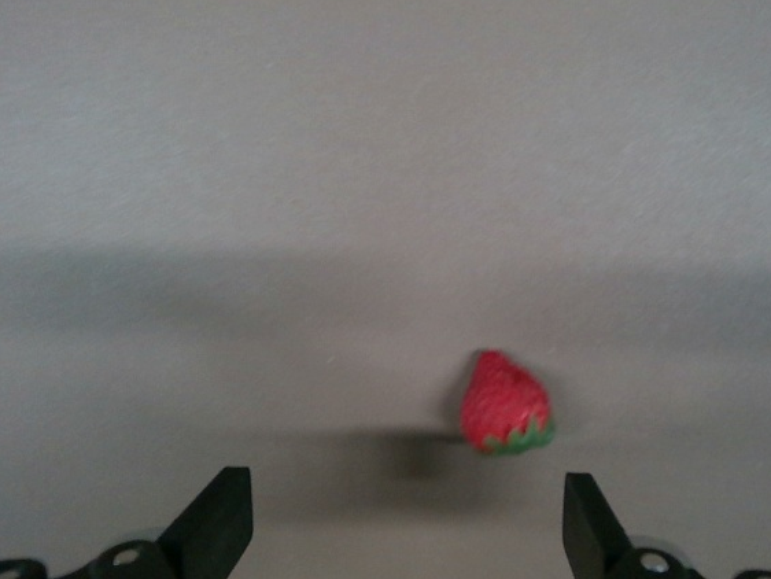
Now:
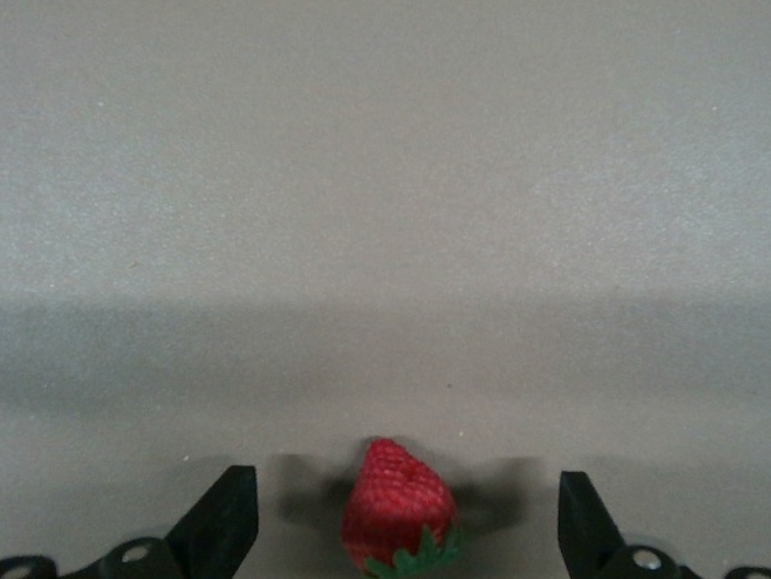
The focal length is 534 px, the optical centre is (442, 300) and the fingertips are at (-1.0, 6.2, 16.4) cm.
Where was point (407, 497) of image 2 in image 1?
[515, 393]
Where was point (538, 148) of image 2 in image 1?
[632, 113]
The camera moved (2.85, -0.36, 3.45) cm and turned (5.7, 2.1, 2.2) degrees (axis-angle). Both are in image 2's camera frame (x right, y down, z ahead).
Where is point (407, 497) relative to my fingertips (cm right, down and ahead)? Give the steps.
In image 1: (515, 393)
Lens distortion: small
Corrected for the turn = (515, 393) rotated by (-5.7, -2.1, -2.2) degrees = (501, 446)
Shift in x = 501 − 407 = 94 px
Pixels from centre = 501 − 442 = 59 px
Depth = (focal length × move right − pixels from centre × move ahead) / shift = (534 × 2.85 − 59 × 3.45) / 94 = (1521.9 − 203.55) / 94 = 1318.35 / 94 = 14.0 cm
Right of the camera = (x − centre x) × depth / focal length = (407 − 442) × 14.0 / 534 = -0.9 cm
Down from the camera = (y − centre y) × depth / focal length = (497 − 300) × 14.0 / 534 = 5.2 cm
Offset = (right, down, depth) − fingertips = (-0.9, 5.2, 14.0) − (-1.0, 6.2, 16.4) = (0.1, -1.0, -2.4) cm
Would closing now pinch that exact spot? maybe
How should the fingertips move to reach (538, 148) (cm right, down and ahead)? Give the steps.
In image 1: (632, 113)
Lens distortion: small
Corrected for the turn = (632, 113) rotated by (-5.7, -2.1, -2.2) degrees = (599, 166)
Shift in x = 599 − 538 = 61 px
Pixels from centre = 599 − 442 = 157 px
Depth = (focal length × move right − pixels from centre × move ahead) / shift = (534 × 2.85 − 157 × 3.45) / 61 = (1521.9 − 541.65) / 61 = 980.25 / 61 = 16.1 cm
Right of the camera = (x − centre x) × depth / focal length = (538 − 442) × 16.1 / 534 = 2.9 cm
Down from the camera = (y − centre y) × depth / focal length = (148 − 300) × 16.1 / 534 = -4.6 cm
Offset = (right, down, depth) − fingertips = (2.9, -4.6, 16.1) − (-1.0, 6.2, 16.4) = (3.9, -10.8, -0.3) cm
Would closing now pinch that exact spot? no
